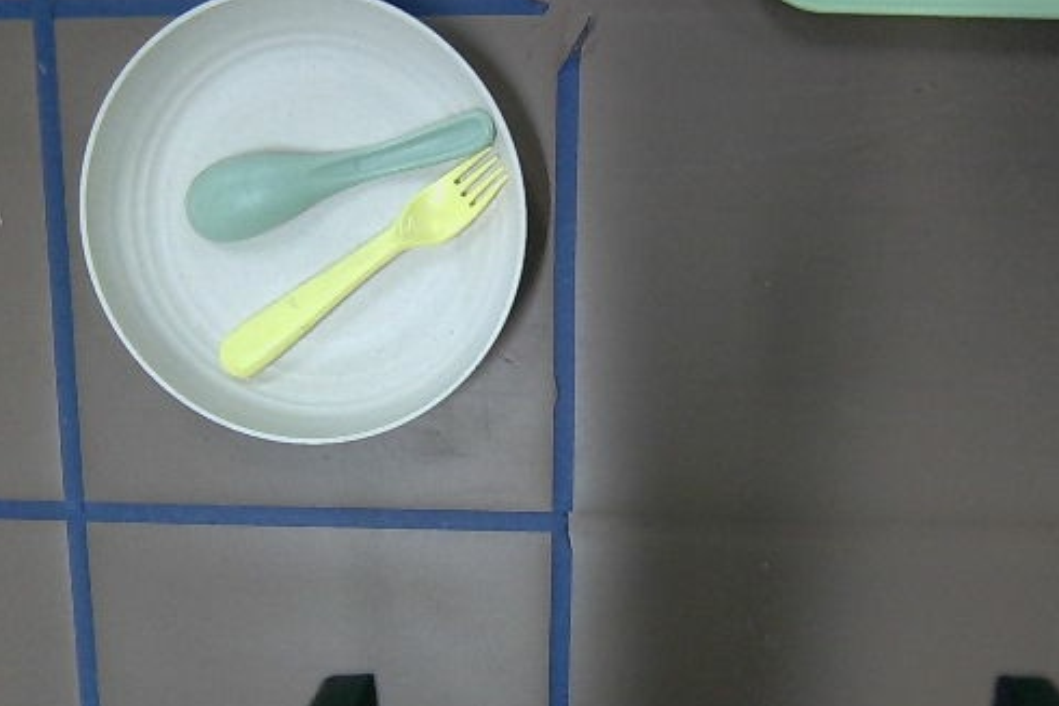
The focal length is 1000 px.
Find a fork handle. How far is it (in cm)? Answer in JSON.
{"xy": [275, 331], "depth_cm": 46.2}
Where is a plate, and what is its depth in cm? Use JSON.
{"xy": [279, 63], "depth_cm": 45.3}
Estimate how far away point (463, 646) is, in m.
0.490
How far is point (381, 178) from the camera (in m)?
0.458
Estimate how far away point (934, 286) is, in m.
0.455
